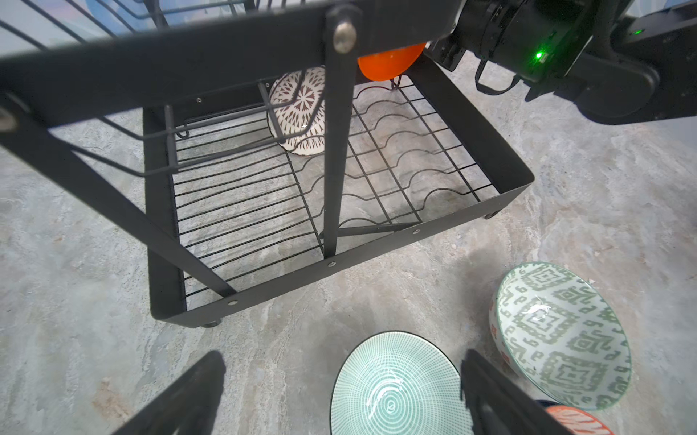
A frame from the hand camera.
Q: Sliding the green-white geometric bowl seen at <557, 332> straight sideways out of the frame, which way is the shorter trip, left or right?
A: right
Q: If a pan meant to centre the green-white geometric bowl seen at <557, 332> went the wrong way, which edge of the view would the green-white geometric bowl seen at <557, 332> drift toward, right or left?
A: right
